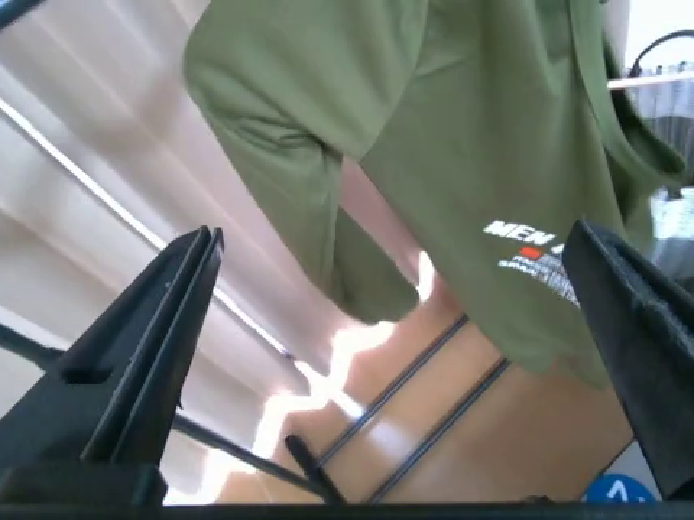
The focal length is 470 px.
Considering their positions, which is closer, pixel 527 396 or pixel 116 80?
pixel 116 80

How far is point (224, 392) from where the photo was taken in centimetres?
105.7

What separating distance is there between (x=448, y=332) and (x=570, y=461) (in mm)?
403

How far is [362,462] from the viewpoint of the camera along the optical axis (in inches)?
45.06

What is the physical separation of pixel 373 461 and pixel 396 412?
0.129m

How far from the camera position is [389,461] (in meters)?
1.126

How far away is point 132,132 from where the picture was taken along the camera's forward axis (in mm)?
671

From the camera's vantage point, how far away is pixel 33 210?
2.061ft

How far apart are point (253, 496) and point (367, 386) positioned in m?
0.394

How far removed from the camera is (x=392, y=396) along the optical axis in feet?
3.966

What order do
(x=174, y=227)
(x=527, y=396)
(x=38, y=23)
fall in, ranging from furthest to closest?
(x=527, y=396), (x=174, y=227), (x=38, y=23)

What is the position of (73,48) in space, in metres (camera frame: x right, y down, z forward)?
(-0.332, -0.257, 0.575)

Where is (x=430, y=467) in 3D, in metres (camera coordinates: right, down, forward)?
(0.193, 0.482, 1.090)

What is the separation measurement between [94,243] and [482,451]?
902 millimetres

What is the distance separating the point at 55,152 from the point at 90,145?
0.149 ft

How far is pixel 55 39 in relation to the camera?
562 mm

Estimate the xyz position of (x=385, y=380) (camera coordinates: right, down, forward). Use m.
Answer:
(0.101, 0.316, 1.238)

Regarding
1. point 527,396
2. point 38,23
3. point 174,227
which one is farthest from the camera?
point 527,396

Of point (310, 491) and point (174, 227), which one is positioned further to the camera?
point (310, 491)

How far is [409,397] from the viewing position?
3.906 feet

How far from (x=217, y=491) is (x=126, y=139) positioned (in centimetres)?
95.0

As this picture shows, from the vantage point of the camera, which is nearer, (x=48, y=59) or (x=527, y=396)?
(x=48, y=59)

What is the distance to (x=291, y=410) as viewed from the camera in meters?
1.254
